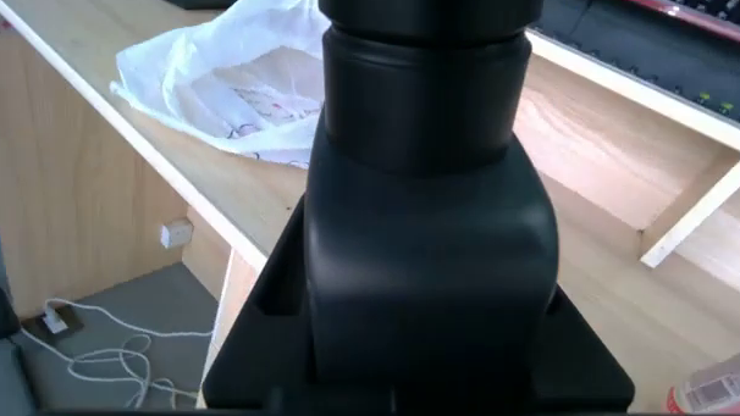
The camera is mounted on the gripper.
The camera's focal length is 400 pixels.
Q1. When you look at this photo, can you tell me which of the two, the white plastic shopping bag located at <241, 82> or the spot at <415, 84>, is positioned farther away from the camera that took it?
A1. The farther one is the white plastic shopping bag located at <241, 82>.

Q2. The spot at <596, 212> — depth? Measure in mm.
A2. Approximately 581 mm.

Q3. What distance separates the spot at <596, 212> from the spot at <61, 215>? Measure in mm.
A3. Straight line: 1168 mm.

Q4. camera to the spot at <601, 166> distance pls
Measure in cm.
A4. Roughly 58.1 cm from the viewpoint.

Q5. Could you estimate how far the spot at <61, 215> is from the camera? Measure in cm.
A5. I'd estimate 99.0 cm.

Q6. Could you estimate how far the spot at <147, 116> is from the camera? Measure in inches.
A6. Roughly 14.8 in.

